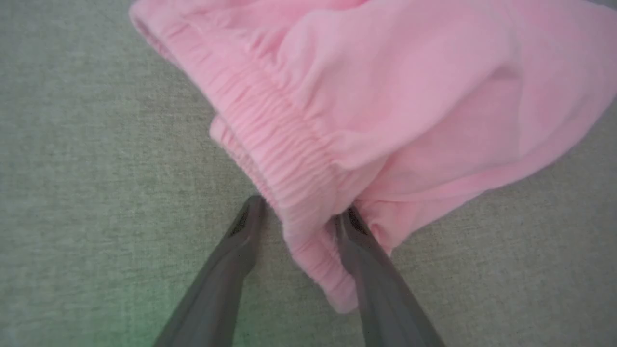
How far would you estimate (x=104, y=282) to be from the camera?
7.6 centimetres

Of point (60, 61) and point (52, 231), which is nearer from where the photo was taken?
point (52, 231)

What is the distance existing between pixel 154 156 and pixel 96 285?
0.047 meters

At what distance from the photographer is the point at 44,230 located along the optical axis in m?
0.076

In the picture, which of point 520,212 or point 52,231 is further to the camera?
point 520,212

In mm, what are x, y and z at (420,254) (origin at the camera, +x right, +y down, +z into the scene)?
(48, 37, 99)

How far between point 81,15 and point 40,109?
0.186 ft

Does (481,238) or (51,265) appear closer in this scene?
(51,265)

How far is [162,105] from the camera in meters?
0.098

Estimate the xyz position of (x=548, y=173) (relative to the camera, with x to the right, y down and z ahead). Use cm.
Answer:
(13.3, 0.3, 12.5)

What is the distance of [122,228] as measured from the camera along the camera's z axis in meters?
0.081

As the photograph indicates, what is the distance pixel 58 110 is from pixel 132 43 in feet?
0.143

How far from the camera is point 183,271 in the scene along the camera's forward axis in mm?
81

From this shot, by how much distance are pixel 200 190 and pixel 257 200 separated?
0.022 metres

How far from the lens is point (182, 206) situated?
0.086m

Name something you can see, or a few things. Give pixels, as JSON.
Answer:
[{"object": "garment", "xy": [386, 96]}]

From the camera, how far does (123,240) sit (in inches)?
3.15

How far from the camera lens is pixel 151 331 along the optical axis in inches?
2.95
